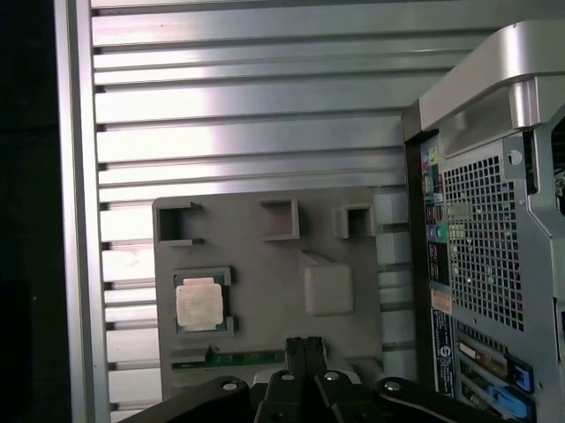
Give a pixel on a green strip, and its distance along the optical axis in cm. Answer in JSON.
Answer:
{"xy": [233, 359], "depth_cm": 32.8}

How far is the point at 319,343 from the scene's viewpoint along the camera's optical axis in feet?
0.499

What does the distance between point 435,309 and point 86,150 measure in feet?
1.238

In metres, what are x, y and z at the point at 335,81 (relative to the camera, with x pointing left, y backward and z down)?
(-0.055, -0.355, -0.137)

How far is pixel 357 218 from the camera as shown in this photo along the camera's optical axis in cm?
33.5

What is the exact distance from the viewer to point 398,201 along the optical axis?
0.354 meters

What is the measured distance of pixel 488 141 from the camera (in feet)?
0.760

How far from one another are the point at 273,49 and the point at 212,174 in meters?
0.142

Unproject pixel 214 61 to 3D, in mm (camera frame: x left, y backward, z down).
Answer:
(68, -354, -158)

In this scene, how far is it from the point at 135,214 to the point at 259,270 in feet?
0.449

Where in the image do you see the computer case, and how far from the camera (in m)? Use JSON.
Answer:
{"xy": [495, 238], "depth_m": 0.232}

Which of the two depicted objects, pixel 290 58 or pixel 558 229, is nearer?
pixel 558 229

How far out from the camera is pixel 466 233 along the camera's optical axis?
0.269m

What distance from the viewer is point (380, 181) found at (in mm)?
354

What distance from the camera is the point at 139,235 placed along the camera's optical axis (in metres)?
0.348

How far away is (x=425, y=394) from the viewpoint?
0.335ft

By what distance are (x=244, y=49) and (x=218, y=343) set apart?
295mm

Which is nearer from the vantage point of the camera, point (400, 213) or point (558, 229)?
point (558, 229)
